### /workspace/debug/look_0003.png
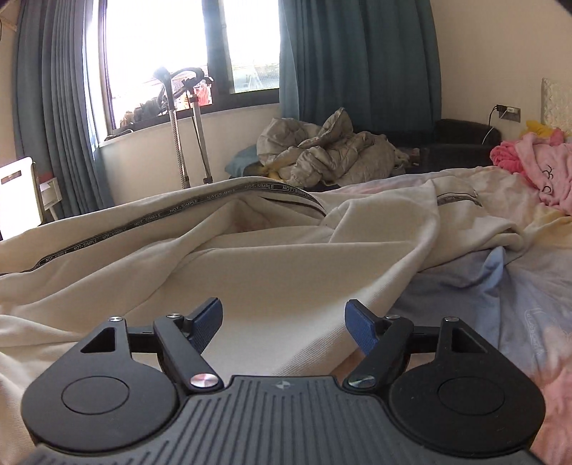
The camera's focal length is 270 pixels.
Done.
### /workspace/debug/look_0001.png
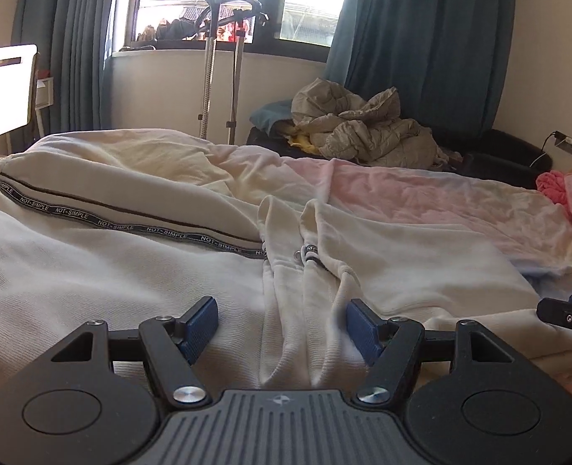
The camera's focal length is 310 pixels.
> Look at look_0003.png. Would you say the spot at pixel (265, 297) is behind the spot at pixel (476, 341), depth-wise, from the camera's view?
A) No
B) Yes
B
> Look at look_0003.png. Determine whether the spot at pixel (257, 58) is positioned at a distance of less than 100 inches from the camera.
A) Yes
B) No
A
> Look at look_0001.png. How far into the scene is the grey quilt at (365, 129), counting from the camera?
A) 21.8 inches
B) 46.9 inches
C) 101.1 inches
B
